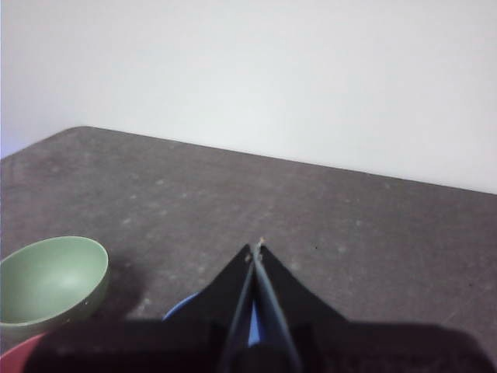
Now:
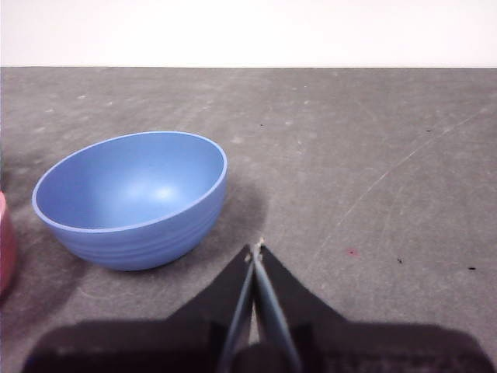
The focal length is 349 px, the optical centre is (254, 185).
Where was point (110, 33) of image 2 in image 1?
[187, 116]
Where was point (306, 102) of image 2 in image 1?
[358, 222]
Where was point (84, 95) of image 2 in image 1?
[161, 181]
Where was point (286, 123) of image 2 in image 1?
[340, 249]
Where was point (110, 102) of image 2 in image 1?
[184, 194]
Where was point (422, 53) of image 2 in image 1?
[473, 176]
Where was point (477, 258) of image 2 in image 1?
out of view
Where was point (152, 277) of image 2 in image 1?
out of view
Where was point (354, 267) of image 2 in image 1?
out of view
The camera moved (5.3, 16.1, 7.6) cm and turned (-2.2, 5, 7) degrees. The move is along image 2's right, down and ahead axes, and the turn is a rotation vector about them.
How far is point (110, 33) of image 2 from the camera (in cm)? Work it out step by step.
Same point in image 1: (187, 116)
Lens distortion: small
With the camera's turn undone = (187, 116) rotated by (2.2, -5, -7) degrees = (145, 111)
Disparity in y = 111 − 33 = 78 px
Pixels from centre = 111 − 185 = -74 px
Depth = (focal length × move down − pixels from centre × move ahead) / disparity = (349 × 16.1 − (-74) × 7.6) / 78 = (5618.9 − (-562.4)) / 78 = 6181.3 / 78 = 79.2 cm
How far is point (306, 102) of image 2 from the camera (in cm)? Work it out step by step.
Same point in image 1: (358, 222)
Lens distortion: small
With the camera's turn undone = (358, 222) rotated by (2.2, -5, -7) degrees = (328, 197)
Disparity in y = 197 − 102 = 95 px
Pixels from centre = 197 − 185 = 12 px
Depth = (focal length × move down − pixels from centre × move ahead) / disparity = (349 × 16.1 − 12 × 7.6) / 95 = (5618.9 − 91.2) / 95 = 5527.7 / 95 = 58.2 cm
